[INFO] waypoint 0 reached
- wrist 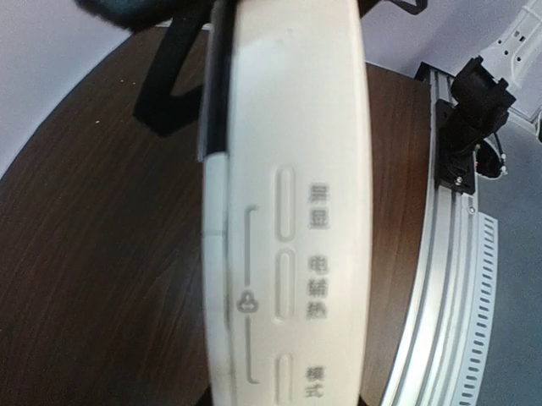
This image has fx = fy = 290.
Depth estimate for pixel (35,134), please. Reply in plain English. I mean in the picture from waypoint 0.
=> Pixel (35,134) has a depth from the camera of 0.412 meters.
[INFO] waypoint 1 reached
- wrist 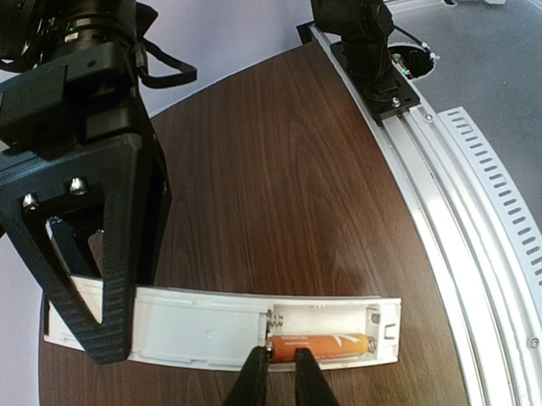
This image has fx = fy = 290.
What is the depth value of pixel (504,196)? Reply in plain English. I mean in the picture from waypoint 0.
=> Pixel (504,196) lies at roughly 0.361 meters from the camera.
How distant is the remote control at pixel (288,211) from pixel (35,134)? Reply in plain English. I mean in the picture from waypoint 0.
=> A straight line from pixel (35,134) to the remote control at pixel (288,211) would be 0.625 meters long.
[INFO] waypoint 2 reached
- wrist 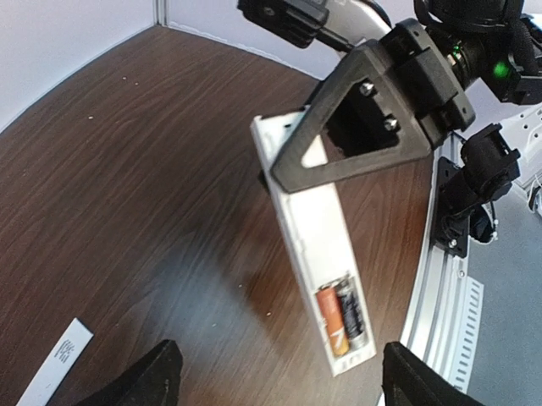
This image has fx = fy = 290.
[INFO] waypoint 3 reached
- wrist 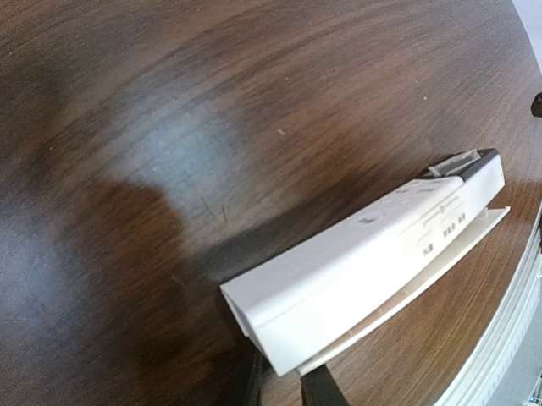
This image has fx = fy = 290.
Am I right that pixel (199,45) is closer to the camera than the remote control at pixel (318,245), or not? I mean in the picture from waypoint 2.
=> No
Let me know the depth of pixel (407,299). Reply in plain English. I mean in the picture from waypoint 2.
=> Pixel (407,299) lies at roughly 0.321 meters from the camera.
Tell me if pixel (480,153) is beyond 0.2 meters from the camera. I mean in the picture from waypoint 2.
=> Yes
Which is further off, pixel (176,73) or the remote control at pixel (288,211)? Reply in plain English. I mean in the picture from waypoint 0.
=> Of the pair pixel (176,73) and the remote control at pixel (288,211), the one farther out is pixel (176,73).
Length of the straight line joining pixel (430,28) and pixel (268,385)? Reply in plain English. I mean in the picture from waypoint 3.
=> Going straight from pixel (430,28) to pixel (268,385) covers 0.217 meters.
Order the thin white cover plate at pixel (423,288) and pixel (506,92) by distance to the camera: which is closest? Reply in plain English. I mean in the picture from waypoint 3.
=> Comparing how far the thin white cover plate at pixel (423,288) and pixel (506,92) are from the camera, the nearer is the thin white cover plate at pixel (423,288).
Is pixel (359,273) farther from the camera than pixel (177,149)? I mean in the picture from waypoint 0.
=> No
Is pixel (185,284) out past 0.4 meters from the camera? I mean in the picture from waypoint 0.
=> No
